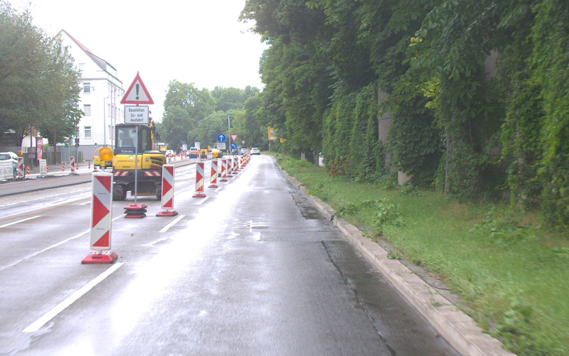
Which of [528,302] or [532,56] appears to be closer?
[528,302]

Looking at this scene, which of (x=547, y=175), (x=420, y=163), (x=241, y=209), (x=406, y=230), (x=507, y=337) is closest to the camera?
(x=507, y=337)

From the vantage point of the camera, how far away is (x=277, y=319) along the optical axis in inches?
421

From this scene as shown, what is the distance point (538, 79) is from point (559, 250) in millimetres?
6054

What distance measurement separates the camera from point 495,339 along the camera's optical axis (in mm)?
8514

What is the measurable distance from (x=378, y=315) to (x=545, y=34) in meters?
6.99

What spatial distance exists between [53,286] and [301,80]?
58277 mm

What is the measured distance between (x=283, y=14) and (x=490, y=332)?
33892 millimetres

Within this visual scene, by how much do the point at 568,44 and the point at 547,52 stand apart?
3336 millimetres

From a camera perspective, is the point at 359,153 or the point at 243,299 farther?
the point at 359,153

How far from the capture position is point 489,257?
13.3 metres

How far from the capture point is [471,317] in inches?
384

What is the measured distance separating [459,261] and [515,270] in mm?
976

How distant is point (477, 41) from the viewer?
18.9 meters

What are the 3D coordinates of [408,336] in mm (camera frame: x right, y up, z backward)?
(1053, -1343, -9597)

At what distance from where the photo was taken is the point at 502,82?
928 inches

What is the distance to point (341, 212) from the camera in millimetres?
26815

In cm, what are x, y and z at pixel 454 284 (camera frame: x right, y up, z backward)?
(179, -111, -1183)

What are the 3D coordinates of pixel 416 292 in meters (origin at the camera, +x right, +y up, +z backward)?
(1.39, -1.19, -11.87)

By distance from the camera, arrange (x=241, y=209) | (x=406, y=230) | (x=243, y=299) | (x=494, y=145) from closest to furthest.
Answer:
(x=243, y=299) < (x=406, y=230) < (x=494, y=145) < (x=241, y=209)

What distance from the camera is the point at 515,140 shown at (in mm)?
19407

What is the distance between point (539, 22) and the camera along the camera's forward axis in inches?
753

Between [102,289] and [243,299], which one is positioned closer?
[243,299]
